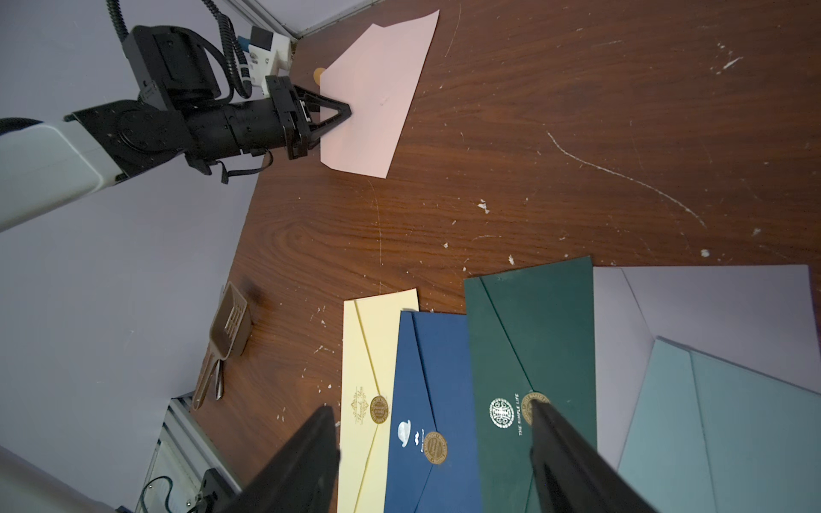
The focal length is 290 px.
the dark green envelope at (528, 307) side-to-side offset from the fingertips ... Right: 0.095 meters
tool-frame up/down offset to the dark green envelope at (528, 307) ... Down: 0.066 meters
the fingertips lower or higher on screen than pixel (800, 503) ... Higher
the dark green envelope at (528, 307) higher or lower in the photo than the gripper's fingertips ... Higher
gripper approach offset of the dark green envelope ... 0.150 meters
